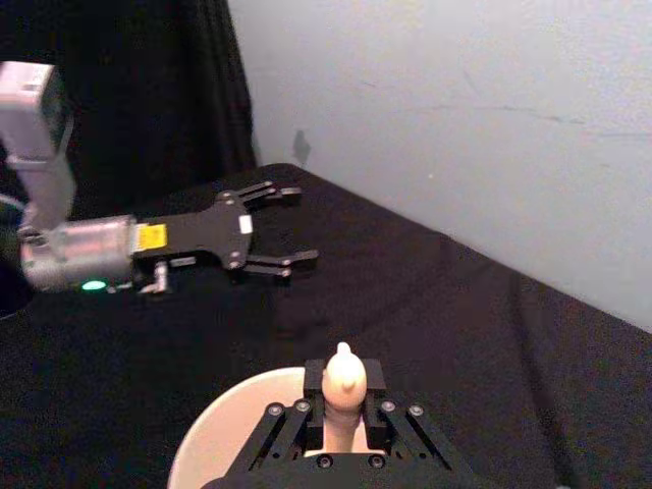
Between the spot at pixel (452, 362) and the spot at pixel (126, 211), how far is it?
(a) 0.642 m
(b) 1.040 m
(a)

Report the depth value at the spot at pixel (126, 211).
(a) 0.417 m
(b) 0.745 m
(b)

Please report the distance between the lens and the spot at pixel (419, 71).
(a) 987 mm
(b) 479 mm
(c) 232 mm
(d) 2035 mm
(b)

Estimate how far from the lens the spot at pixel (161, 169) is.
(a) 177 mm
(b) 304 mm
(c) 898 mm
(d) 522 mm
(c)

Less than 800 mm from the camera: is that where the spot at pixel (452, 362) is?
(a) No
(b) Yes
(b)

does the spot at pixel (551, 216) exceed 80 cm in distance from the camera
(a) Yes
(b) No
(b)

